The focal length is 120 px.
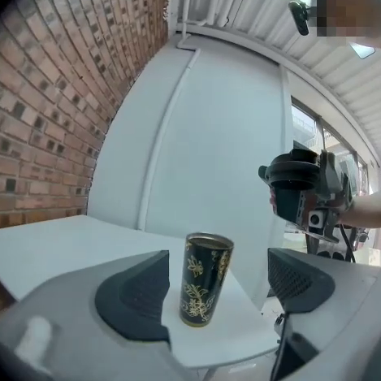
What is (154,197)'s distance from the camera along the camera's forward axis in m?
0.720

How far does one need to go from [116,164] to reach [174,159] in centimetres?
36.3

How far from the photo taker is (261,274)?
69.2cm

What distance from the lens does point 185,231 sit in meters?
0.709

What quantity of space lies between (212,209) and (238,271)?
18.53 inches

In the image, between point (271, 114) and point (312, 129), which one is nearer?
point (271, 114)

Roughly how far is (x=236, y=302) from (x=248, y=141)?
0.853 metres

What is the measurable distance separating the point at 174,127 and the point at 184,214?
0.546m

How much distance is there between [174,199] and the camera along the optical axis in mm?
719

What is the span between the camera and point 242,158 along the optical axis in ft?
2.408

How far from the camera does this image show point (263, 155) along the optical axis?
2.416ft

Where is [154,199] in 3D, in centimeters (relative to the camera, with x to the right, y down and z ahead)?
(-21.3, 5.1, 71.9)

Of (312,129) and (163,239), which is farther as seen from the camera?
(312,129)

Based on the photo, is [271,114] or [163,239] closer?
[163,239]

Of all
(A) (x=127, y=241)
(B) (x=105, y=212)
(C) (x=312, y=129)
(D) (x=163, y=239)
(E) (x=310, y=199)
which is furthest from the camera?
(C) (x=312, y=129)

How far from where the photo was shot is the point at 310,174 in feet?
0.334

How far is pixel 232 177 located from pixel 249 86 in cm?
83.1

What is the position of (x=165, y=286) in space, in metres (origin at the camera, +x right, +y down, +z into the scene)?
(-0.022, 0.072, 0.080)

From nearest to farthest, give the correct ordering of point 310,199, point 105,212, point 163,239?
point 310,199 → point 163,239 → point 105,212

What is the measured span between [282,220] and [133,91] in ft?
4.730

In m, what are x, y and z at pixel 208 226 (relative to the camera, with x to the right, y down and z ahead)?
(0.102, 0.220, 0.711)

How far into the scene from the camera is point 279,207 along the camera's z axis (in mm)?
190

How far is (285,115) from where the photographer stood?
744 mm
